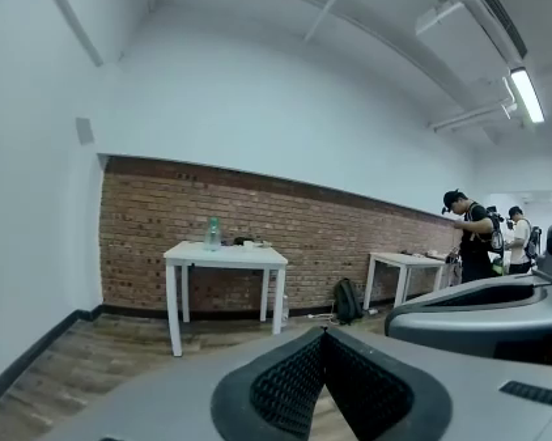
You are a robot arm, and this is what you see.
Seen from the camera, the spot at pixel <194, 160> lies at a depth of 167 centimeters.
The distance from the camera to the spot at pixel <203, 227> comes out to 184 centimeters.
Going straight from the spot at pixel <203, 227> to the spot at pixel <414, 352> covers 192 centimeters.
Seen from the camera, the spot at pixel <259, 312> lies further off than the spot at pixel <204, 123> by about 30 centimeters.
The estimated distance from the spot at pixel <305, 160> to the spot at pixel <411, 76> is 193 centimeters.
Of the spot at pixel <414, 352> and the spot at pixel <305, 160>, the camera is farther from the spot at pixel <305, 160>.
